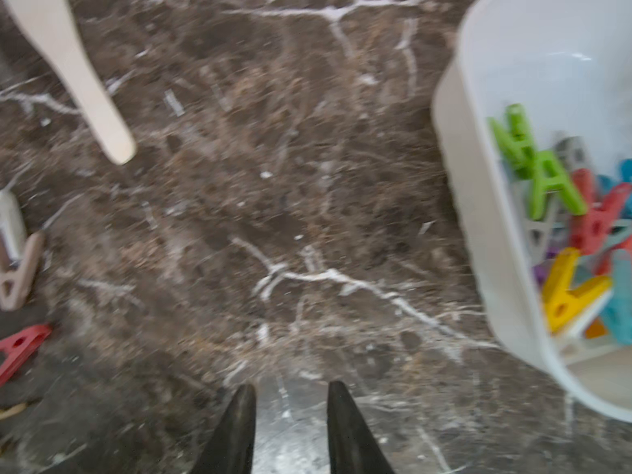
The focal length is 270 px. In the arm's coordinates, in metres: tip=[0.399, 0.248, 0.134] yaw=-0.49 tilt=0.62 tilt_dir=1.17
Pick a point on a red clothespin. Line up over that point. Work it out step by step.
Red clothespin: pixel (19, 346)
Spot straight below the gripper: (301, 338)
Gap right in the picture: about -0.219 m
Gap up in the picture: about -0.007 m
Picture right, in the arm's axes = (cos(yaw), sin(yaw)) = (cos(-0.49), sin(-0.49)) = (0.882, -0.471)
Picture up, in the arm's axes = (-sin(yaw), cos(yaw)) = (0.471, 0.882)
Move = gap right * picture right + gap up * picture up = -0.219 * (0.882, -0.471) + (-0.007) * (0.471, 0.882) = (-0.196, 0.097) m
New position = tip + move = (0.399, 0.248) + (-0.196, 0.097) = (0.203, 0.345) m
Length of the move = sqrt((-0.196)^2 + 0.097^2) = 0.219 m
Lined up to begin with (within 0.02 m)? 0.219 >= 0.02, so no
